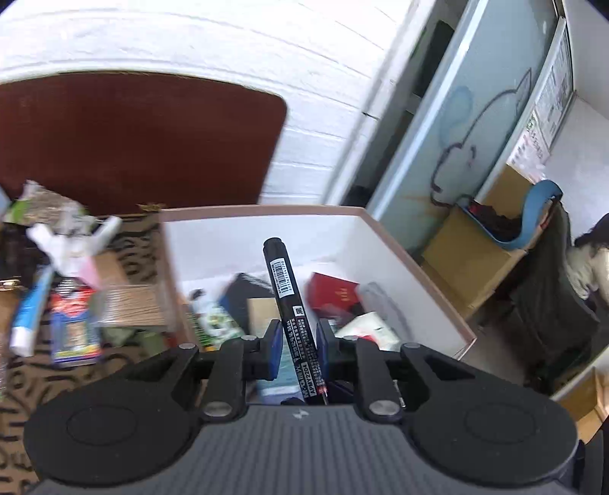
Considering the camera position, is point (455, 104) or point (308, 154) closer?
point (308, 154)

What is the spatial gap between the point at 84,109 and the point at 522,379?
2055 mm

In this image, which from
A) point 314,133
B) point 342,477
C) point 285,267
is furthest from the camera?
point 314,133

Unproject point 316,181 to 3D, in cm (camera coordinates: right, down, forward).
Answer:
(3.8, -17.5, 62.9)

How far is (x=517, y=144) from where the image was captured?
952 millimetres

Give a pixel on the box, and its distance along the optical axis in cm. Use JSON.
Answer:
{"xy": [415, 270], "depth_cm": 36.5}

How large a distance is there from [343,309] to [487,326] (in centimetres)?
156.2

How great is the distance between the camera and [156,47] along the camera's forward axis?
10.79 inches

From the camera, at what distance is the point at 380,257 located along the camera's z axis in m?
0.411

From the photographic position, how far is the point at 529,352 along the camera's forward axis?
130.9cm

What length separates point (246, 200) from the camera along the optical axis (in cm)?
49.7

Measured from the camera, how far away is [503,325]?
1.522 metres

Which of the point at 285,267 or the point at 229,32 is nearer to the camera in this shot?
the point at 285,267

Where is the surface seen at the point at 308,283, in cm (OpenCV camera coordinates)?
(1.3, 3.8, 41.6)

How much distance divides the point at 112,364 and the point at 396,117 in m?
0.781

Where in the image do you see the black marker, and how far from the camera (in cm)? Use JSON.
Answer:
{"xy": [288, 301], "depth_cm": 14.9}

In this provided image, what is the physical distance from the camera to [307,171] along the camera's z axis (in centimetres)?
59.6

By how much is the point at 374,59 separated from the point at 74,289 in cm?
63.9

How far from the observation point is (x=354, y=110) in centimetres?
53.4
